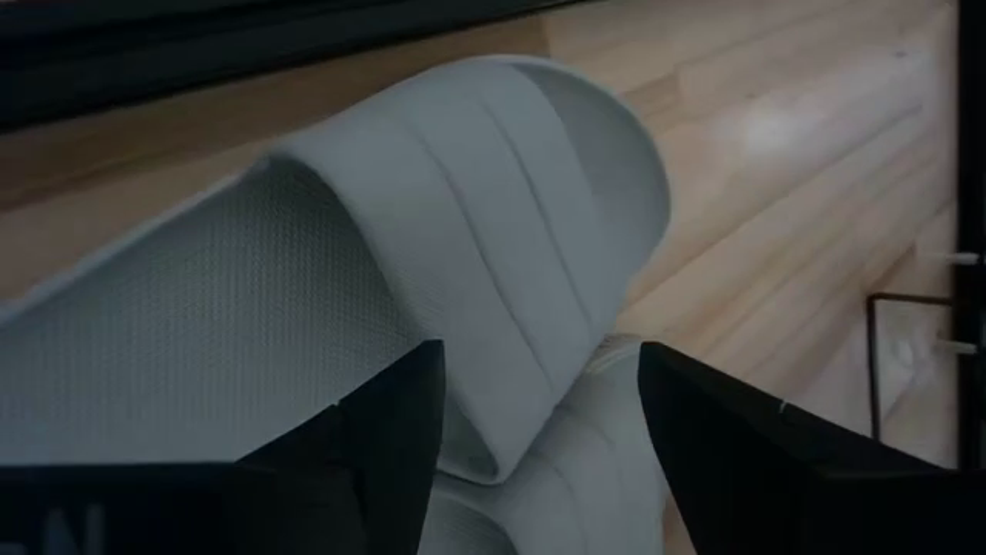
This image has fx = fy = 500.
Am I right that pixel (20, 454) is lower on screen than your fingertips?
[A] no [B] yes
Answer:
B
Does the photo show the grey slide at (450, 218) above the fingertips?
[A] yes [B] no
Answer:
A
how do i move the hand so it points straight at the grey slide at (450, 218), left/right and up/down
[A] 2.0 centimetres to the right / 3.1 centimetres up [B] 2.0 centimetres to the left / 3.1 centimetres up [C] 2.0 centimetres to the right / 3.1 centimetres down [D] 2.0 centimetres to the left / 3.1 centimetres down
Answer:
B
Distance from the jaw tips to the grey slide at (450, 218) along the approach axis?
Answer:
1.1 centimetres
